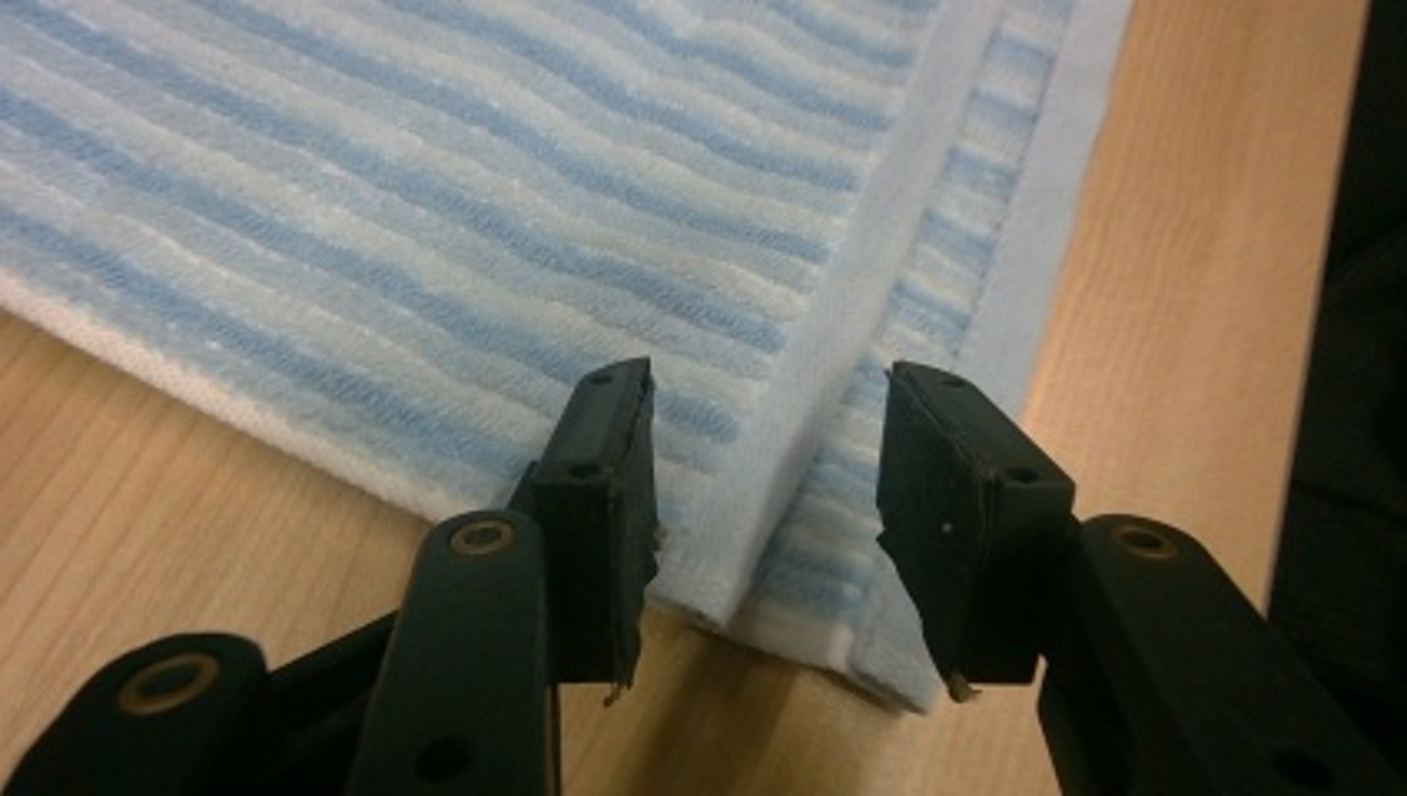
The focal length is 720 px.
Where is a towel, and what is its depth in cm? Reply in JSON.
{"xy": [496, 200], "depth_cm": 15.4}
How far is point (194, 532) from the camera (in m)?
0.13
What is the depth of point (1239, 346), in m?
0.17
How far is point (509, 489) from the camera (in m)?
0.13
